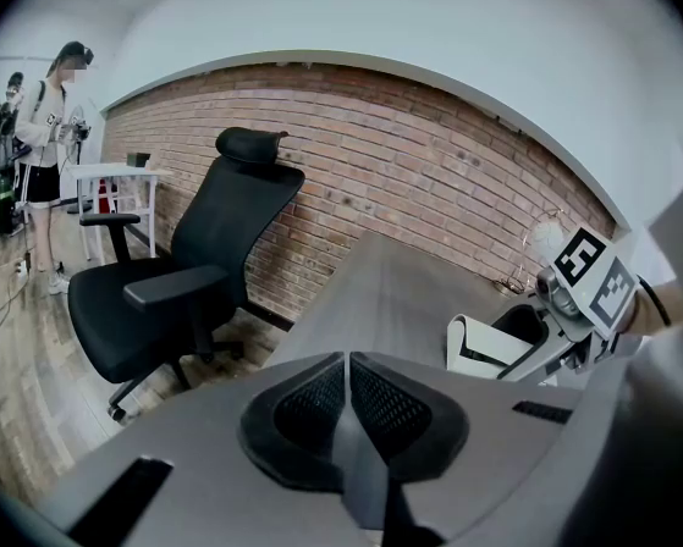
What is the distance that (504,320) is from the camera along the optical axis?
19.8cm

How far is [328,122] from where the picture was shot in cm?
64.3

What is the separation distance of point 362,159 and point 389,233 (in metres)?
0.333

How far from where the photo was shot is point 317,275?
912 millimetres

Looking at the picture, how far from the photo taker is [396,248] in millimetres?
636

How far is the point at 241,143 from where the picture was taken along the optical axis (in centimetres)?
57.6

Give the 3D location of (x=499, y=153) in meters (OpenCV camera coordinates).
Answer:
(0.646, -0.486, 0.523)

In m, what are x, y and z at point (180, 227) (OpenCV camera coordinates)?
(-0.699, -0.189, 0.637)

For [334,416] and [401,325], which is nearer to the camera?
[334,416]

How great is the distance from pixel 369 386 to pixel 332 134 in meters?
0.863

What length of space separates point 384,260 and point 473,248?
1.717ft

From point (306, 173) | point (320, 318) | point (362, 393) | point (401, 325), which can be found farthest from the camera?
point (306, 173)

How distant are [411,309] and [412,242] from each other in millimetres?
544

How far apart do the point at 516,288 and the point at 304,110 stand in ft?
3.878

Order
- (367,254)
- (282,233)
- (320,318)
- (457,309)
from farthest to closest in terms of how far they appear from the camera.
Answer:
(282,233) → (367,254) → (457,309) → (320,318)

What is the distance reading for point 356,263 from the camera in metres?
0.376

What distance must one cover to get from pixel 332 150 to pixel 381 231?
40.6cm

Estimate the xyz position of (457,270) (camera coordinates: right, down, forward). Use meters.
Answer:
(0.458, -0.008, 0.655)

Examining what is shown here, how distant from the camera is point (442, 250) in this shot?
729 millimetres

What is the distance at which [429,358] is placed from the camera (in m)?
0.190

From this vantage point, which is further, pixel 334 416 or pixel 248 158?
pixel 248 158

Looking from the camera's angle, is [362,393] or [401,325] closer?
[362,393]

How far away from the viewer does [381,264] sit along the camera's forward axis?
42.4 centimetres
